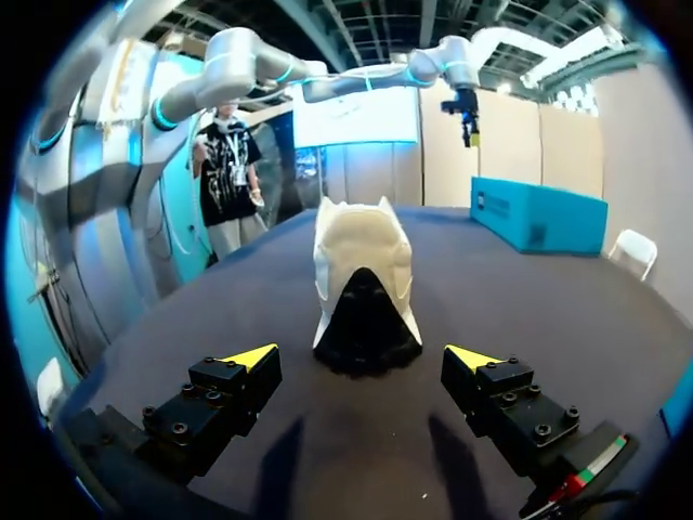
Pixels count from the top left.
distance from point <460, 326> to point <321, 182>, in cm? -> Roughly 225.0 cm.
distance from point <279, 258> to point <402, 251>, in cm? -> Roughly 32.9 cm.
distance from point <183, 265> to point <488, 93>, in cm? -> Roughly 363.7 cm.
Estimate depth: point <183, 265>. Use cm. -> 183.6 cm, roughly.
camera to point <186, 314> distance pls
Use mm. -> Roughly 245 mm.
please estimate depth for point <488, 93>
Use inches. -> Roughly 61.8 in from the viewpoint.
